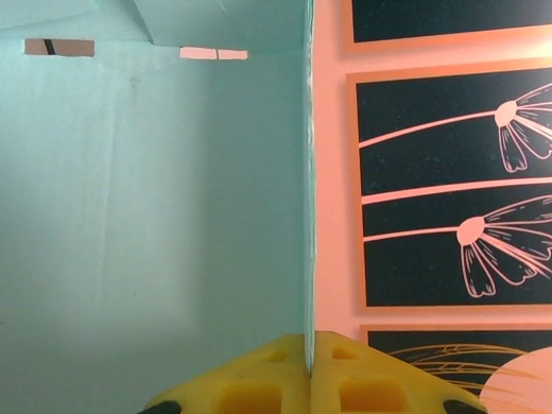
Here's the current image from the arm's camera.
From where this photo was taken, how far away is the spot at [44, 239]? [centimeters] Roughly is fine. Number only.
11
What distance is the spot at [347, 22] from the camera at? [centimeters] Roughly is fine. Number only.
44
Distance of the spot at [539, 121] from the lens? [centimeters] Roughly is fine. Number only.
45
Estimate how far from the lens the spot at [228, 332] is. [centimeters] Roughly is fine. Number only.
11
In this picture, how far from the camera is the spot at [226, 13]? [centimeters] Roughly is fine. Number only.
11
